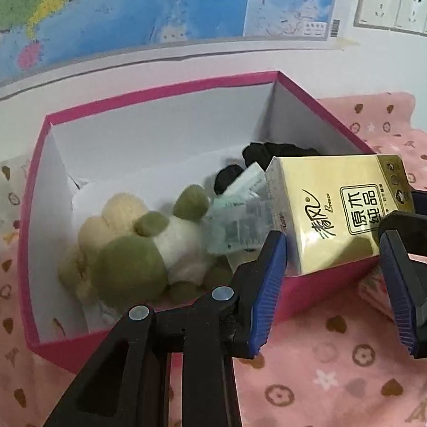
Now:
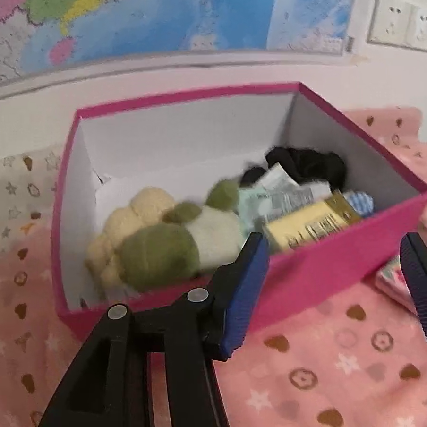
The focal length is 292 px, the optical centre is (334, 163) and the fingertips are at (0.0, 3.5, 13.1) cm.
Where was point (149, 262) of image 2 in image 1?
[121, 277]
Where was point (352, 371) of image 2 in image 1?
[331, 387]
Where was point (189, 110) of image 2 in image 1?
[160, 108]
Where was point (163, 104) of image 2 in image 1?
[134, 103]
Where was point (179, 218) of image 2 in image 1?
[146, 231]
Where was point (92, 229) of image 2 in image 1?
[69, 238]
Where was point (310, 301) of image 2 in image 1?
[287, 313]
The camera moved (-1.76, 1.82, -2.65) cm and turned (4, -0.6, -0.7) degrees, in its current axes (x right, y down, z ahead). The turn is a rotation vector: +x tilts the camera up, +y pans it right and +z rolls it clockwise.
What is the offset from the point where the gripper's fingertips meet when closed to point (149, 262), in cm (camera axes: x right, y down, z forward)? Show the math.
Match in image 1: (121, 277)
Lens distortion: too large to triangulate
Depth ≈ 16.4 cm
Right of the camera ≈ -12.8 cm
Down from the camera ≈ 6.9 cm
Offset = (right, down, depth) - fingertips = (-12.8, 6.9, 16.4) - (0.0, 3.5, 13.1) = (-12.8, 3.4, 3.3) cm
Would the fingertips close on that exact spot? no
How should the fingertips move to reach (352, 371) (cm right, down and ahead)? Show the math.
Match in image 1: (331, 387)
Lens distortion: too large to triangulate
Depth ≈ 19.2 cm
Right of the camera ≈ 1.5 cm
Down from the camera ≈ 16.8 cm
Offset = (right, down, depth) - fingertips = (1.5, 16.8, 19.2) - (0.0, 3.5, 13.1) = (1.5, 13.3, 6.1) cm
Would the fingertips close on that exact spot? no
